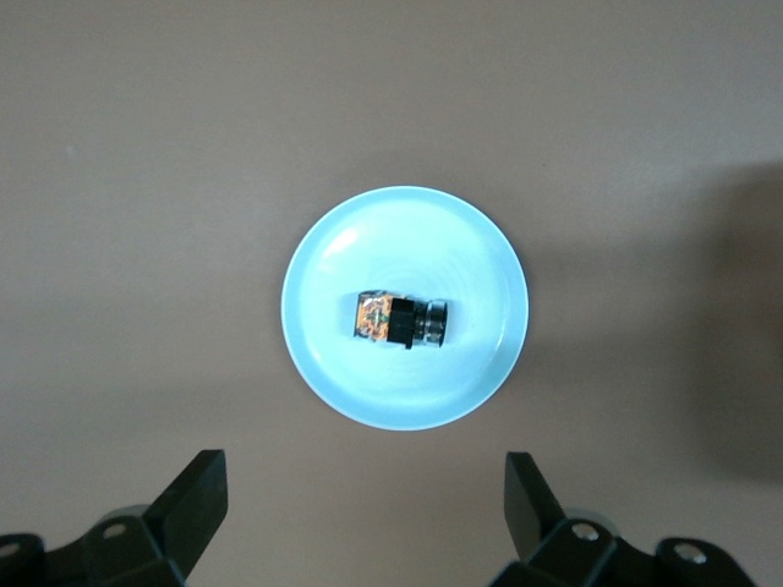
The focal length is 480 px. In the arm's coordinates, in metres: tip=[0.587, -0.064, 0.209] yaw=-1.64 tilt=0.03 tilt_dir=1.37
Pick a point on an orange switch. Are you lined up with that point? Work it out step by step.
Orange switch: pixel (400, 319)
Going straight down, the gripper lands at: (391, 354)
Error right in the image ~ 0.009 m
Error up in the image ~ 0.032 m
Image right, in the arm's axes = (cos(yaw), sin(yaw)) = (cos(-1.64), sin(-1.64)) = (-0.069, -0.998)
Image up, in the arm's axes = (-sin(yaw), cos(yaw)) = (0.998, -0.069)
Move = error right * image right + error up * image up = 0.009 * (-0.069, -0.998) + 0.032 * (0.998, -0.069) = (0.031, -0.011) m
New position = tip + move = (0.587, -0.064) + (0.031, -0.011) = (0.618, -0.075) m
Distance to move = sqrt(0.031**2 + (-0.011)**2) = 0.033 m
Lined up (within 0.02 m)? 0.033 >= 0.02, so no
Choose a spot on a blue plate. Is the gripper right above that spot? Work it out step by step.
Blue plate: pixel (330, 354)
Going straight down, the gripper lands at: (391, 354)
Error right in the image ~ -0.047 m
Error up in the image ~ 0.002 m
Image right, in the arm's axes = (cos(yaw), sin(yaw)) = (cos(-1.64), sin(-1.64)) = (-0.069, -0.998)
Image up, in the arm's axes = (-sin(yaw), cos(yaw)) = (0.998, -0.069)
Move = error right * image right + error up * image up = -0.047 * (-0.069, -0.998) + 0.002 * (0.998, -0.069) = (0.005, 0.047) m
New position = tip + move = (0.587, -0.064) + (0.005, 0.047) = (0.592, -0.017) m
Distance to move = sqrt(0.005**2 + 0.047**2) = 0.047 m
Lined up (within 0.02 m)? 0.047 >= 0.02, so no
